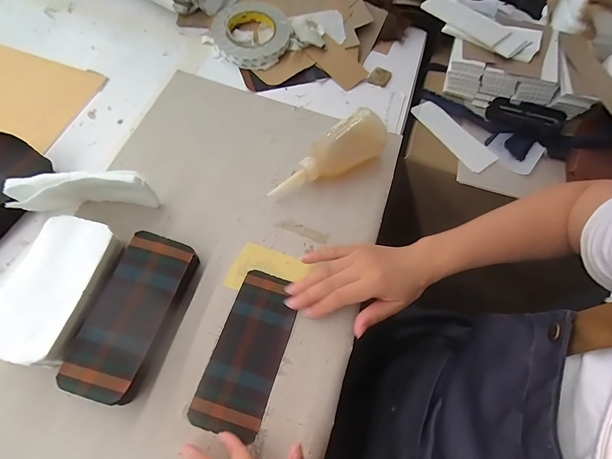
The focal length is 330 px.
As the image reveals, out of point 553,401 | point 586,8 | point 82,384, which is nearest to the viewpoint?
point 553,401

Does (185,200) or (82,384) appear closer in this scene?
(82,384)

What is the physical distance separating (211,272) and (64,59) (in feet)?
1.45

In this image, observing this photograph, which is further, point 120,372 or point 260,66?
point 260,66

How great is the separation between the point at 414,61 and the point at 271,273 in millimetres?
451

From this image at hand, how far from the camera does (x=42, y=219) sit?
40.7 cm

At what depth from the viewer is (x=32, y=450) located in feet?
1.01

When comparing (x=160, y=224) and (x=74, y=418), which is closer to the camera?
(x=74, y=418)

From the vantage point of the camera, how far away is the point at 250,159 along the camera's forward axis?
0.47 m

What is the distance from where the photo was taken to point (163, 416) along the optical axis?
0.33m

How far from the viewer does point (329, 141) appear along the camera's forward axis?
41.4cm

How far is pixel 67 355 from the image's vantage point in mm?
324

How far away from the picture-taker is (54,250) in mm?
351

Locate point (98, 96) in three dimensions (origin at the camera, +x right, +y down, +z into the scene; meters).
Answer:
(-0.308, -0.199, 0.494)

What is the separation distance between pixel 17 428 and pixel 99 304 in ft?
0.42

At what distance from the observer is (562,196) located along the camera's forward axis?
402 millimetres

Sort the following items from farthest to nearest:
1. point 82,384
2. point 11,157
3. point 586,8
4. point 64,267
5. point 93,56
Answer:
point 586,8 > point 93,56 > point 11,157 > point 64,267 > point 82,384

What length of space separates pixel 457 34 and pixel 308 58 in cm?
26.4

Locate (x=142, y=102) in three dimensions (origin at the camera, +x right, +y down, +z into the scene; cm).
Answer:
(-24.4, -19.0, 49.5)

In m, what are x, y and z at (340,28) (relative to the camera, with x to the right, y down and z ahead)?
(0.058, -0.338, 0.557)

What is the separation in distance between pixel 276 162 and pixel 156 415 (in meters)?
0.33

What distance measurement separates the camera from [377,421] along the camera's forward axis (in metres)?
0.42

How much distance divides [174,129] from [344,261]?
31.5cm
